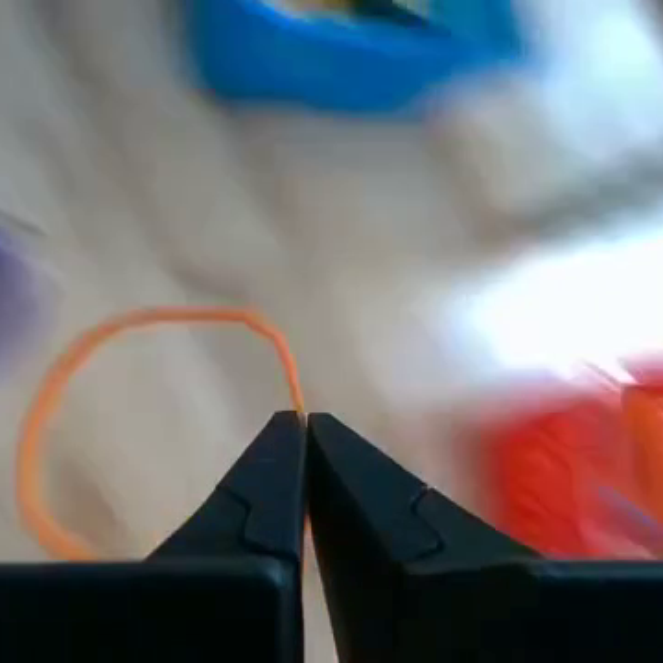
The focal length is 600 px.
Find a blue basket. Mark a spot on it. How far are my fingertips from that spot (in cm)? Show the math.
Where the fingertips would meet: pixel (314, 432), depth ~ 10.9 cm
Blue basket: pixel (345, 65), depth ~ 17.7 cm
Ahead = object depth - fingertip depth = 17.7 - 10.9 = 6.8 cm
Right of the fingertips ~ 1.6 cm
Down from the fingertips ~ -9.7 cm
Total distance = sqrt(ahead**2 + right**2 + down**2) = sqrt(6.8**2 + 1.6**2 + (-9.7)**2) = 12.0 cm
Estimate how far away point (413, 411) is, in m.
0.213
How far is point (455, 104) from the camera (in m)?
0.264
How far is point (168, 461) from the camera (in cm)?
17.0
